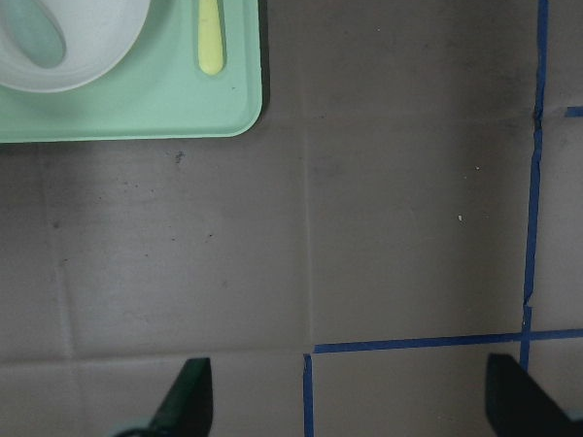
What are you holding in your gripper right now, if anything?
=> My gripper is not holding anything.
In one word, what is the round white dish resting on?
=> Tray
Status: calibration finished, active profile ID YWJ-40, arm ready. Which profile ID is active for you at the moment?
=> The active profile ID is YWJ-40.
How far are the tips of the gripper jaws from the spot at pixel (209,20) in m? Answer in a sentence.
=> It's 0.349 m.
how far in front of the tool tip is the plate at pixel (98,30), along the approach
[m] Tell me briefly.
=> About 0.263 m, forward only.
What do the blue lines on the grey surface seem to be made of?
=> Adhesive tape
